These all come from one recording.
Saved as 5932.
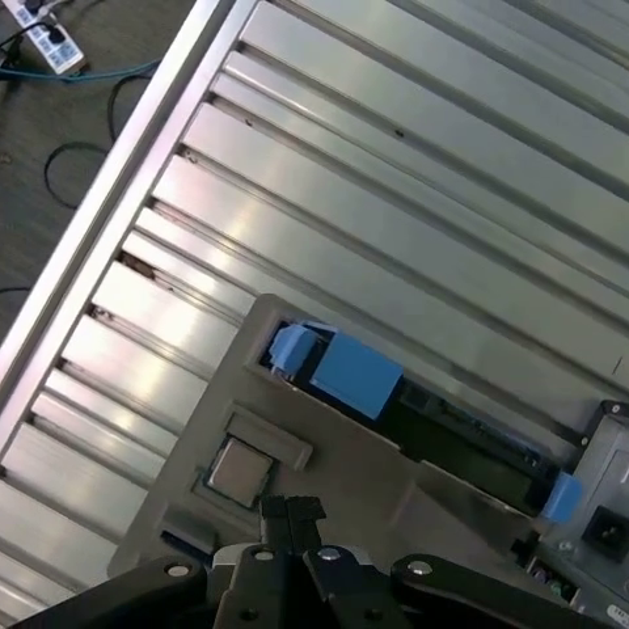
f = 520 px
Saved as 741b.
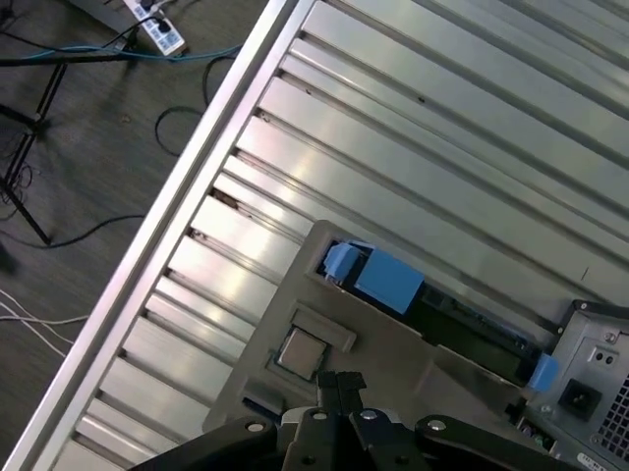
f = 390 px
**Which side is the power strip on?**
left

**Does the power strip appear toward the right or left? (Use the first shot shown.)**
left

